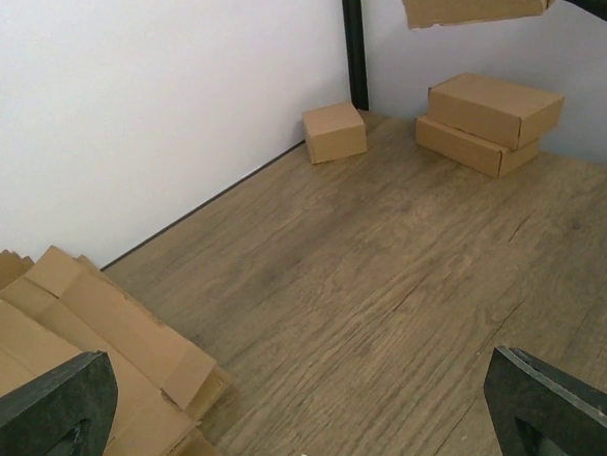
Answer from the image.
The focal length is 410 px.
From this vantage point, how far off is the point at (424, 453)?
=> 359 millimeters.
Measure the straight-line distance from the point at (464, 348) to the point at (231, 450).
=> 259 millimeters.
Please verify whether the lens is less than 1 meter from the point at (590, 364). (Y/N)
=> Y.
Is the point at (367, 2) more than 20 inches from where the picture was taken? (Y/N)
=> Y.
